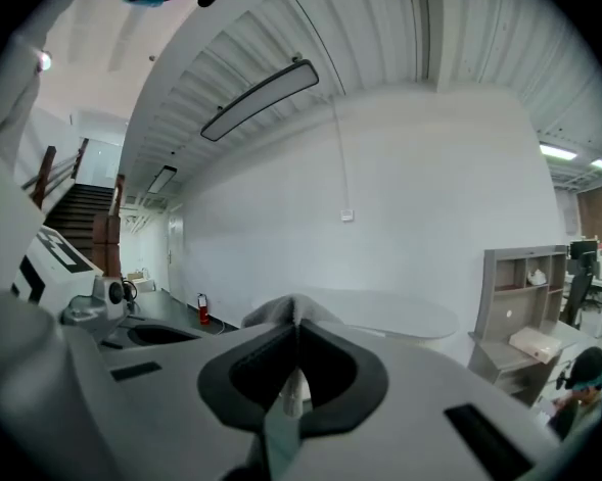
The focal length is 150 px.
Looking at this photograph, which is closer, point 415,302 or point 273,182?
point 415,302

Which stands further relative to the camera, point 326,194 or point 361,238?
point 326,194

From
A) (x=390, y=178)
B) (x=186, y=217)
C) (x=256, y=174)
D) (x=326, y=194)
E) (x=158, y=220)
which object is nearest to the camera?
(x=390, y=178)

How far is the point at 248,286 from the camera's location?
1692mm

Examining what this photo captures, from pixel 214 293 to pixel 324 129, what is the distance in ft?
8.26

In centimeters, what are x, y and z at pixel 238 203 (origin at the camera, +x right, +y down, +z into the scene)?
(-77.9, -46.3, 182.7)

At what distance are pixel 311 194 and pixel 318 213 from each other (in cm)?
19.9

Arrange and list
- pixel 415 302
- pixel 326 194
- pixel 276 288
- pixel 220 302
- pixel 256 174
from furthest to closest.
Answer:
pixel 220 302 → pixel 256 174 → pixel 276 288 → pixel 326 194 → pixel 415 302

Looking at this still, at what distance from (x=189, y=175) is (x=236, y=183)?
1.64 meters

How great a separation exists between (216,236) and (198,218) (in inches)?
26.55

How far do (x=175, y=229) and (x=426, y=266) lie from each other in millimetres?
4151

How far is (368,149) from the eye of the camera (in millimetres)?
1147

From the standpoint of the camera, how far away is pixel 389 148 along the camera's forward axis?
106.3cm

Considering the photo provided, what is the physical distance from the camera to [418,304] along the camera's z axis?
936 mm

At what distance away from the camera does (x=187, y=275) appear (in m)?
2.46

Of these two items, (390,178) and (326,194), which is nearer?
(390,178)

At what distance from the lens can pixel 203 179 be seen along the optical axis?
7.631ft

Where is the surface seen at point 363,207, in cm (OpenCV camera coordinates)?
(49.4, -25.9, 116.7)

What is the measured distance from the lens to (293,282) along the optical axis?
1.43 meters

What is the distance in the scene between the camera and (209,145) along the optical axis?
1872 mm

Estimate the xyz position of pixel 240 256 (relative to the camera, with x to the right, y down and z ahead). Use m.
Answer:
(-0.720, 0.196, 1.767)

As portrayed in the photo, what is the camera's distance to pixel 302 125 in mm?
1458

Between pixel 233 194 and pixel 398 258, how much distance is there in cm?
196.1
